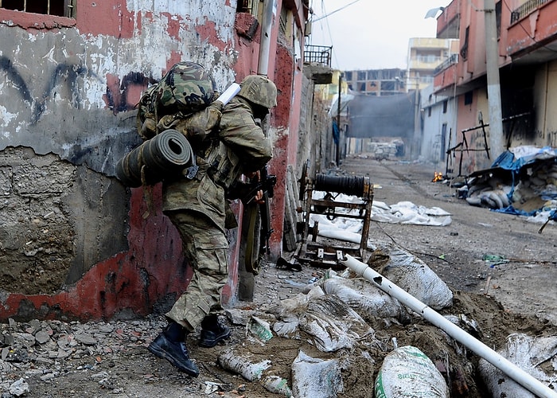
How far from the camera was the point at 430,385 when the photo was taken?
109 inches

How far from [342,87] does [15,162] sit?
41.3 m

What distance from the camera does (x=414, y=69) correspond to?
6581 cm

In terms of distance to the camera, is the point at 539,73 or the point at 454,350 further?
the point at 539,73

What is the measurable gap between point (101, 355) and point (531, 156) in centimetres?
1217

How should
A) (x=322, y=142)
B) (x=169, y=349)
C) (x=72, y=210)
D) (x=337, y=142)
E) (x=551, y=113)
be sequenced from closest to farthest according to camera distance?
(x=169, y=349) → (x=72, y=210) → (x=551, y=113) → (x=322, y=142) → (x=337, y=142)

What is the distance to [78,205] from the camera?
3637 mm

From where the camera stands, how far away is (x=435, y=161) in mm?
34750

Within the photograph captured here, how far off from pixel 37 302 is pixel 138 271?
2.11 ft

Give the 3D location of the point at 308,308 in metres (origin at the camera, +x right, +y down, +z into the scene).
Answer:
(0.19, 0.69, 3.59)

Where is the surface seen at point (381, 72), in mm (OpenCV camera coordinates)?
(11497, -14072, 63625)

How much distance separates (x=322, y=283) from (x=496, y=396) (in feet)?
4.97

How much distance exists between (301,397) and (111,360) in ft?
3.83

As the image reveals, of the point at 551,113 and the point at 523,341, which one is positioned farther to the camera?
the point at 551,113

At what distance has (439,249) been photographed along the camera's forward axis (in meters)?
8.03

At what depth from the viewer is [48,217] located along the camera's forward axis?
3584 mm

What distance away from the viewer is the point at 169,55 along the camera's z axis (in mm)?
3783

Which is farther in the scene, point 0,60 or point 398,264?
point 398,264

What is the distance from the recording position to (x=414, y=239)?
28.4 ft

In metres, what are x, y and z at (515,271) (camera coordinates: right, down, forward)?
(2.82, 0.86, 6.78)

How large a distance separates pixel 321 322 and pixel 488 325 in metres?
1.32

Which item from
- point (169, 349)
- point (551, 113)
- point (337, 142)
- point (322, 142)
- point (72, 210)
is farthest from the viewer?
point (337, 142)

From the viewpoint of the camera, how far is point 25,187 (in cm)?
351
